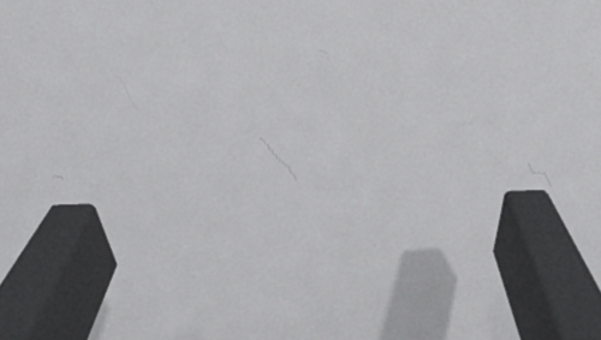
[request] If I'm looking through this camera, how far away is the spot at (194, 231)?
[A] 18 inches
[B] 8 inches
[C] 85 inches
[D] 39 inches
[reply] B
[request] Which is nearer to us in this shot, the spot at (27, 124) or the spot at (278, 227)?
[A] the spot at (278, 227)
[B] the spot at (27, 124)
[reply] A
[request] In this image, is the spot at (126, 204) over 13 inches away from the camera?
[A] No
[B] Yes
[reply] A
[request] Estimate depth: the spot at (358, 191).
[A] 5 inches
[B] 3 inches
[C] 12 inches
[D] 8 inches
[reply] D
